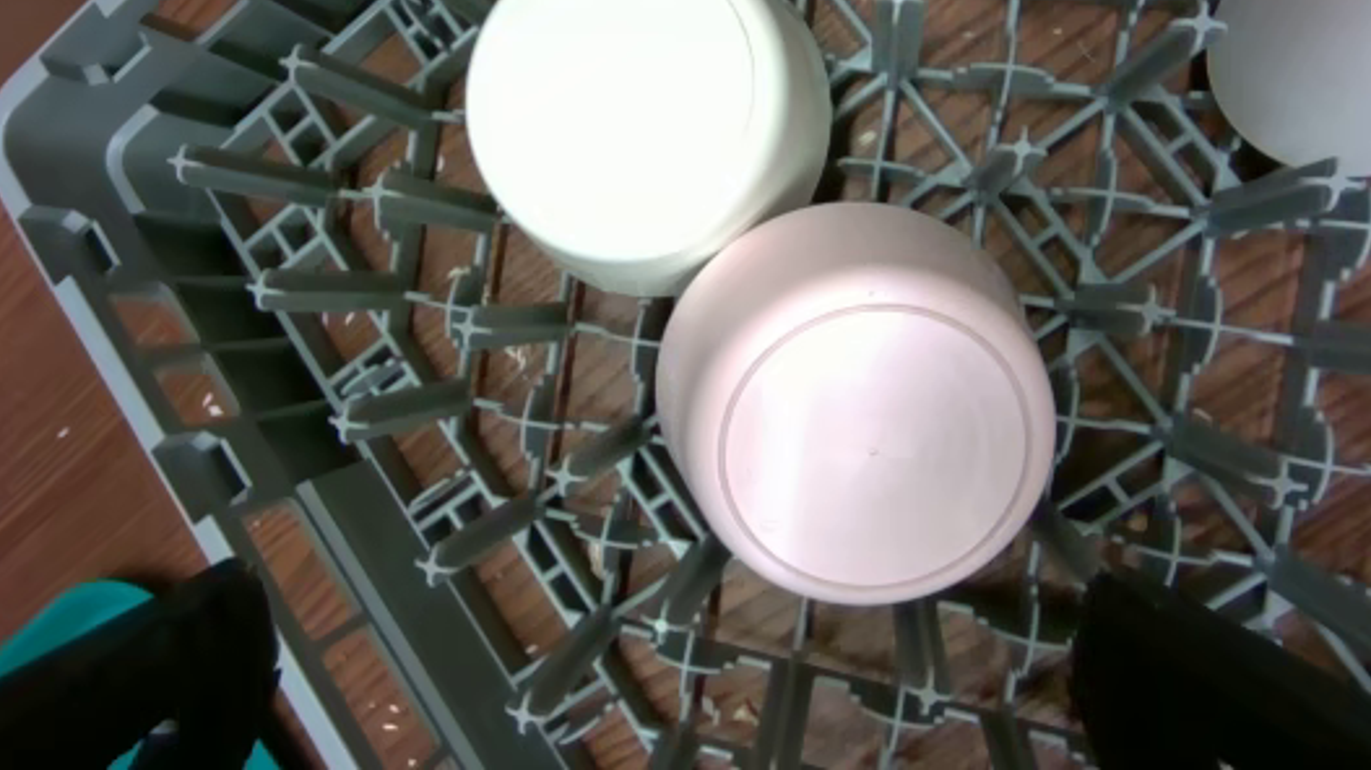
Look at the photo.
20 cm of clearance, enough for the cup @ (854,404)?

Yep.

